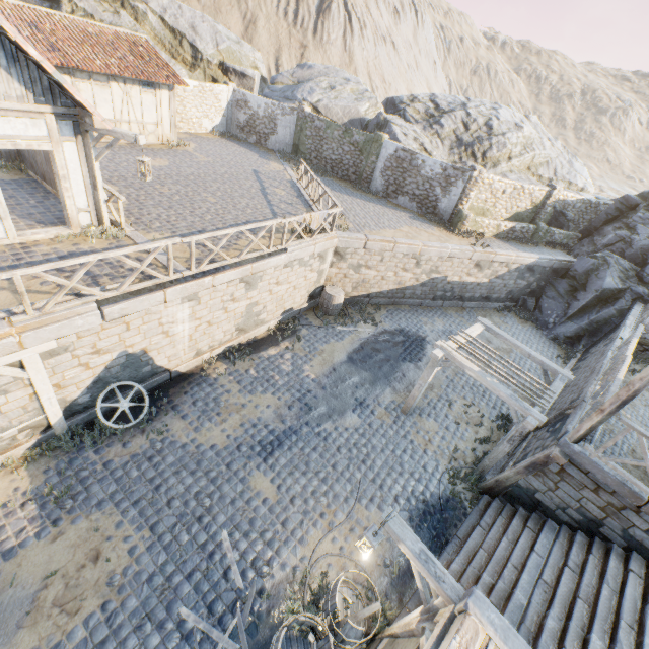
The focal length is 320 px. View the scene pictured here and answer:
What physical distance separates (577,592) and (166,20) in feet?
115

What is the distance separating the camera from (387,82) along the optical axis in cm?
4706

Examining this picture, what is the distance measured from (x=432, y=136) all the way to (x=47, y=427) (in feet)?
87.8

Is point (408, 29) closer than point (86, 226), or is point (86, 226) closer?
point (86, 226)

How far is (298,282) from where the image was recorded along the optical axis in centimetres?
1309

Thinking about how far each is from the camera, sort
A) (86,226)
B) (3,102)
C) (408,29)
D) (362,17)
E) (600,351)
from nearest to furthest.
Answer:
(3,102) < (86,226) < (600,351) < (362,17) < (408,29)

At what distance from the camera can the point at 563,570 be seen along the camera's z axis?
690cm

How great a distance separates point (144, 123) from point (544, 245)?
2414 cm

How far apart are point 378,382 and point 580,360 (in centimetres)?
1055

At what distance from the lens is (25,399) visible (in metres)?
6.94

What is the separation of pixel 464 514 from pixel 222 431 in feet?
23.1

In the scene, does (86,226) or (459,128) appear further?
(459,128)

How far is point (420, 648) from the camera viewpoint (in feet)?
14.9

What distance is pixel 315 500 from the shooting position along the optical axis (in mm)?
8227

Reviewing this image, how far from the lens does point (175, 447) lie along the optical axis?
27.7ft

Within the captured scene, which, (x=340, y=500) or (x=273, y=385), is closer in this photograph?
(x=340, y=500)

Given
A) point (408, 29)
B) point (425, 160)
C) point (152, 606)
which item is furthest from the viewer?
point (408, 29)

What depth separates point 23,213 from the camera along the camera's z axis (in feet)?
31.0

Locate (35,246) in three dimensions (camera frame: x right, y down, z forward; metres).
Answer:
(-7.40, -1.99, 8.33)

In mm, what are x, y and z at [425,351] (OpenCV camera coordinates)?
(4455, 1187, 14328)

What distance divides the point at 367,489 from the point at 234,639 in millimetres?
4196

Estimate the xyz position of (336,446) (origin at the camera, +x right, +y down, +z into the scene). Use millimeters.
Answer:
(344, 3604, 9570)

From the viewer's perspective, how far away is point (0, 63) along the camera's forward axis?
648 centimetres
